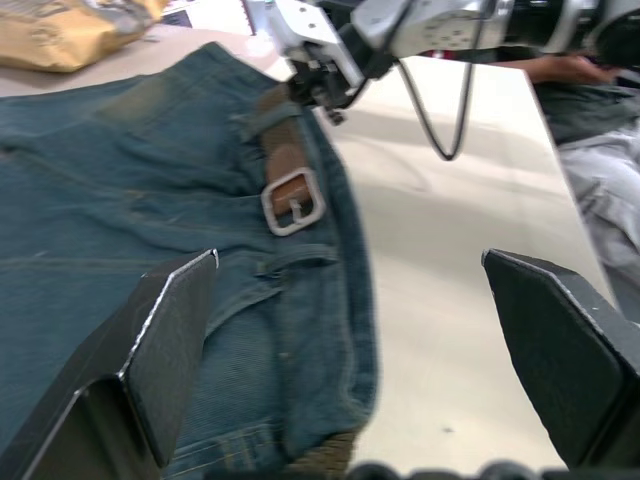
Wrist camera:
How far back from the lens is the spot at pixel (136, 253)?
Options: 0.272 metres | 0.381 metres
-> 0.272 metres
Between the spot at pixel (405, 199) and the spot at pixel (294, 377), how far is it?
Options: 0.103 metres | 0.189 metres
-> 0.189 metres
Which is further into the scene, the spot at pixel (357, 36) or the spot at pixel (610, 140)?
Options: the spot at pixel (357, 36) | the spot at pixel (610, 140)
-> the spot at pixel (610, 140)
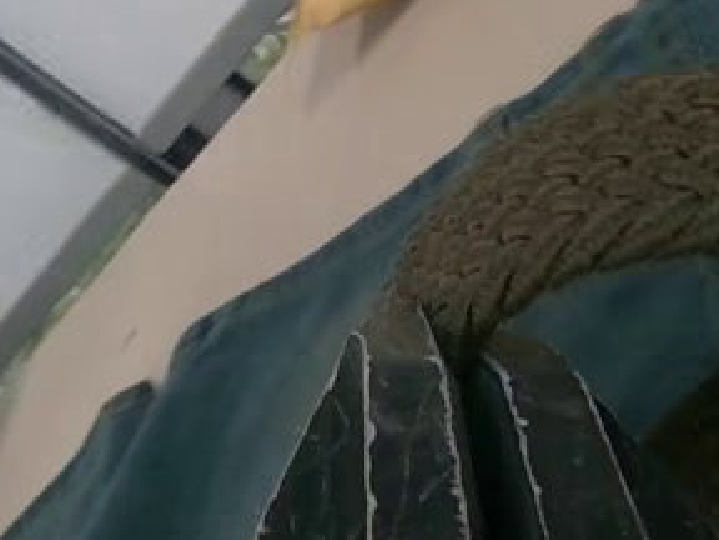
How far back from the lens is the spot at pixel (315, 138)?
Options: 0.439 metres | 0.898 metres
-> 0.439 metres
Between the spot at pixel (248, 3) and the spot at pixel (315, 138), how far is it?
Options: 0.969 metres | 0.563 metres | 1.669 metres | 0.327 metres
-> 0.327 metres
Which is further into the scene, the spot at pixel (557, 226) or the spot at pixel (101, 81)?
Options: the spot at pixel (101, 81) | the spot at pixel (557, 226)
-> the spot at pixel (101, 81)
